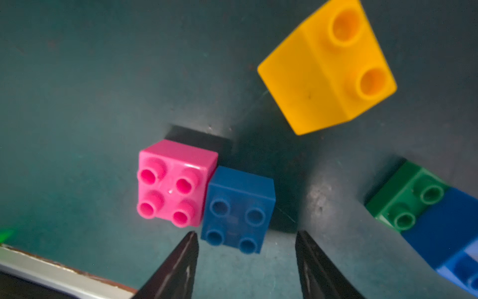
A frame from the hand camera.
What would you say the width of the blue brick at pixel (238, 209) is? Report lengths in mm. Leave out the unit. 31
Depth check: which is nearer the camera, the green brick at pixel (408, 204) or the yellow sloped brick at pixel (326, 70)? yellow sloped brick
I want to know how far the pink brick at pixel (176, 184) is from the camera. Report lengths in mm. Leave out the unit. 75
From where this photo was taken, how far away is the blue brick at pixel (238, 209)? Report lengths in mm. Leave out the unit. 77
